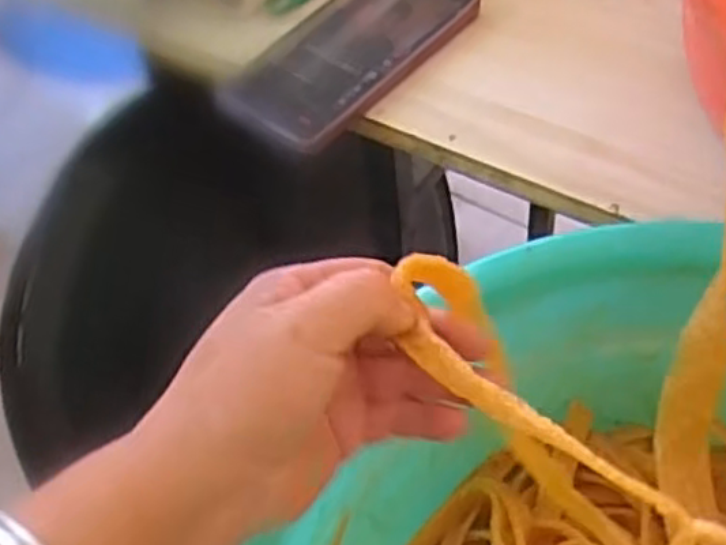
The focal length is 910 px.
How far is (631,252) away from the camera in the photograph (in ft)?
1.54

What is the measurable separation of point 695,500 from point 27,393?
22.64 inches

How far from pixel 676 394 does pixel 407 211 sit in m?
0.41

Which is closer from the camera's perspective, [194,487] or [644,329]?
[194,487]

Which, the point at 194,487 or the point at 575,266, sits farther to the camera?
the point at 575,266

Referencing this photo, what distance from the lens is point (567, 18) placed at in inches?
23.14

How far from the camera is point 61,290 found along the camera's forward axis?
786mm

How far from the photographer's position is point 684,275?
48.3 cm

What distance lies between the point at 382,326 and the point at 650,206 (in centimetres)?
23.4

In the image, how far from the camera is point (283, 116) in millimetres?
513

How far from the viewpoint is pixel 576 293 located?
483 millimetres

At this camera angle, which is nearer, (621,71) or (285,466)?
(285,466)

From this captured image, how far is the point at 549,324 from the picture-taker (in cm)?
49.6

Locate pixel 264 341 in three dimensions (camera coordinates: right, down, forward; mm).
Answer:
(-31, 22, 292)

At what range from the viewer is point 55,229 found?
0.77 metres

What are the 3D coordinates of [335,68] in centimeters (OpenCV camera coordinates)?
(-1.6, -12.2, 54.9)

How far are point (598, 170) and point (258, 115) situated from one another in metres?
0.19

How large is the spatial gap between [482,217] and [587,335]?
0.88 metres

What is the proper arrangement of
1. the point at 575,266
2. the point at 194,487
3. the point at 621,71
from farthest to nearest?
the point at 621,71 > the point at 575,266 > the point at 194,487

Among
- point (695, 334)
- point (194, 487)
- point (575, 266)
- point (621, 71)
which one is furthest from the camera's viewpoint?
point (621, 71)

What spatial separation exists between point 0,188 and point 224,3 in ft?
3.61

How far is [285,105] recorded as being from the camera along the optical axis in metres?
0.52

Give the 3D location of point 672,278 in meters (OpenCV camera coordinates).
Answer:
(0.166, 0.003, 0.485)
